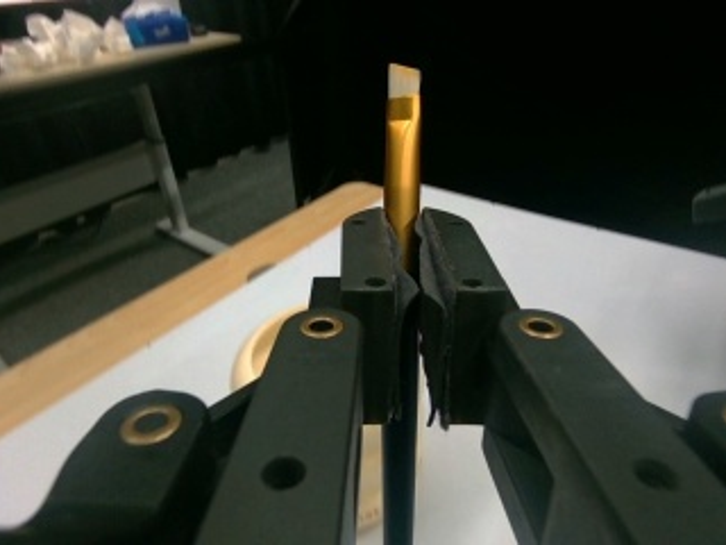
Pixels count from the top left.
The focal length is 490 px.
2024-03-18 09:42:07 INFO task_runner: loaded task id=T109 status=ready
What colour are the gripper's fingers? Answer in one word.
Black
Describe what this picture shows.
A black gripper holds a slim brush with a gold-coloured metal band upright over a white table with a wooden edge, with a round cream object behind it and another table in the background.
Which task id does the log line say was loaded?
The log line says task T109 was loaded.
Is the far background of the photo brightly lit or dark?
The far background is mostly dark.
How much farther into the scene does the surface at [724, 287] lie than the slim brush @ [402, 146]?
13.4 inches.
